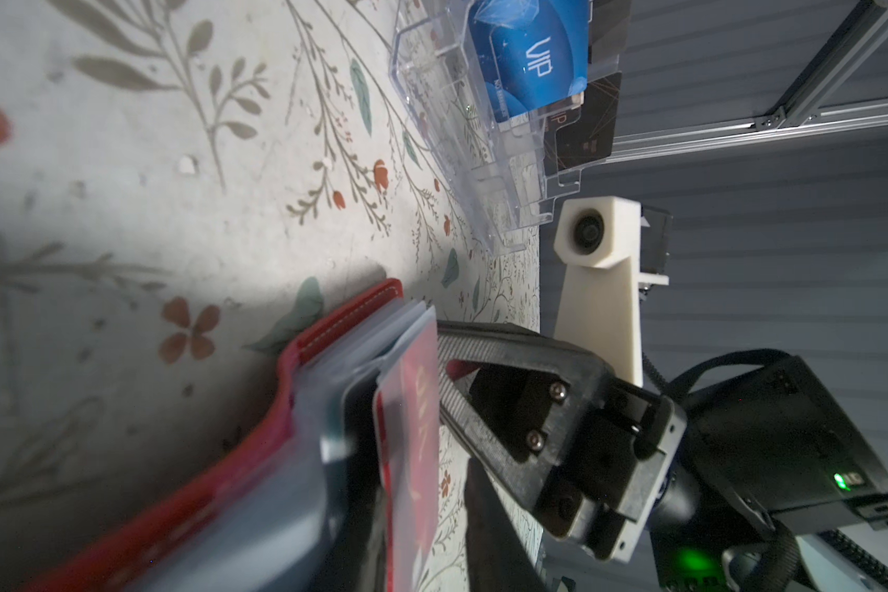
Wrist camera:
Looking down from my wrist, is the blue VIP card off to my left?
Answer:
No.
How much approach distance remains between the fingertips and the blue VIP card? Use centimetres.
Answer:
Around 13.9 cm to go.
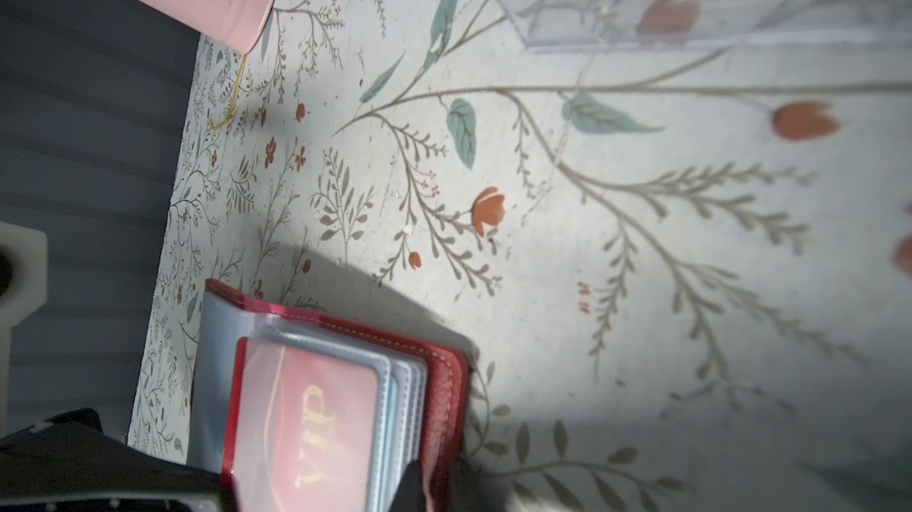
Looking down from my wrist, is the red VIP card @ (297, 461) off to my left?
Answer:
Yes.
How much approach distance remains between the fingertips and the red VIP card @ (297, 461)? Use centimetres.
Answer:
Around 0.8 cm to go.
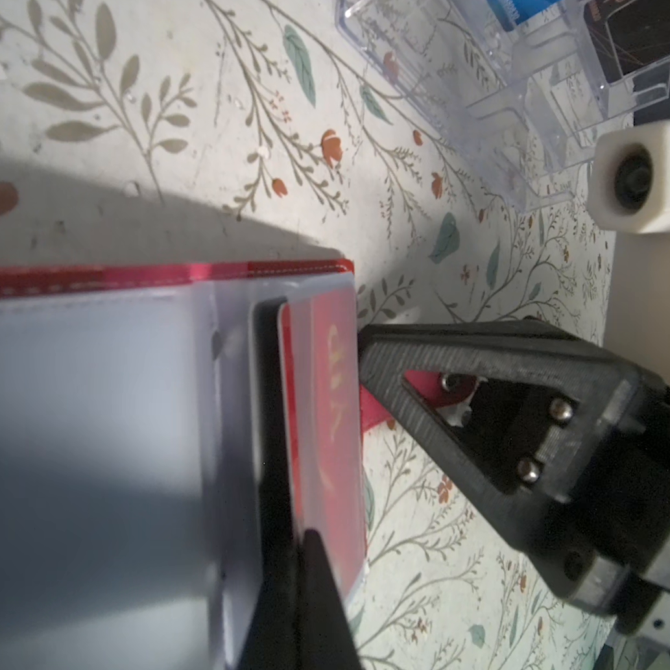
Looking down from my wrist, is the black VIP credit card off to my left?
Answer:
No.
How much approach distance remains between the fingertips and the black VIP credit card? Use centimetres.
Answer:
Around 18.7 cm to go.
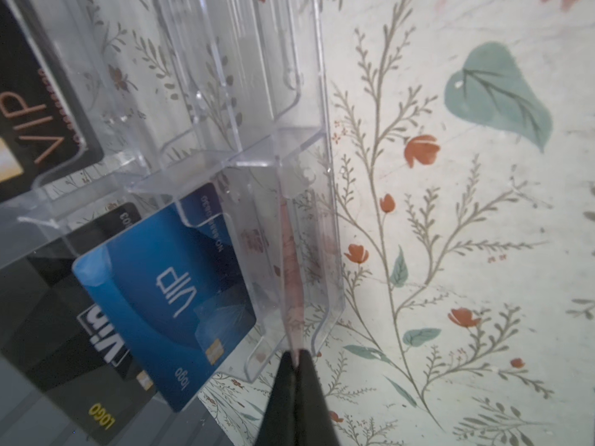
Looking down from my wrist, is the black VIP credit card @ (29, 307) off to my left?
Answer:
Yes.
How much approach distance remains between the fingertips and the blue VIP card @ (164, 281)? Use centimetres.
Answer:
Around 2.0 cm to go.
